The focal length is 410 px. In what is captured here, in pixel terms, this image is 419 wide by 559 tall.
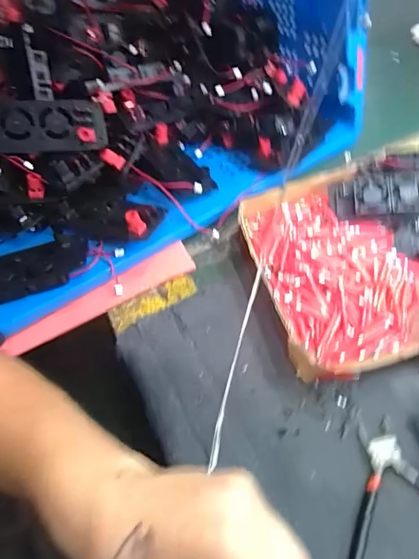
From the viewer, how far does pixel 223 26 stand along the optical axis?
52.6 centimetres

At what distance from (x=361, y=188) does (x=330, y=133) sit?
16.1 centimetres

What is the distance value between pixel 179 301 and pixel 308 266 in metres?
0.151

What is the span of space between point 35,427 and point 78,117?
1.199 feet

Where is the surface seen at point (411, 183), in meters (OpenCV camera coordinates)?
(0.231, -0.110, 0.418)

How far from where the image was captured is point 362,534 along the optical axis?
1.017ft

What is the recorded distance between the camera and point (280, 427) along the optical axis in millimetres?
371

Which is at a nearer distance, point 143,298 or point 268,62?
point 143,298

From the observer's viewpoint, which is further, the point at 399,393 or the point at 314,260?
the point at 314,260

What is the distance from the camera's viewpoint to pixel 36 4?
0.525m

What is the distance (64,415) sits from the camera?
0.317 metres

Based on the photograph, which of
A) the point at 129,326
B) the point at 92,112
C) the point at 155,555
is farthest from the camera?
the point at 92,112

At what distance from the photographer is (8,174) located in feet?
1.745

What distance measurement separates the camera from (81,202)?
0.541m

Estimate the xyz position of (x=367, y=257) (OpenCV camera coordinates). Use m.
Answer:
(0.178, -0.025, 0.423)

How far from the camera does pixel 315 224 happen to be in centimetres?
46.7

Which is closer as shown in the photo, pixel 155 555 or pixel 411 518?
pixel 155 555

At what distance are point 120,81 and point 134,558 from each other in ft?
1.585

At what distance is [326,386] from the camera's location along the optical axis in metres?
0.382

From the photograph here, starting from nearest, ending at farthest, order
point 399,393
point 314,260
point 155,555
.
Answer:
point 155,555 < point 399,393 < point 314,260

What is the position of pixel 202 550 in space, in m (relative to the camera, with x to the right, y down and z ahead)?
(0.000, 0.127, 0.207)

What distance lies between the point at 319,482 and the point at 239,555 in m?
0.162

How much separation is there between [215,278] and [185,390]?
13.4 centimetres
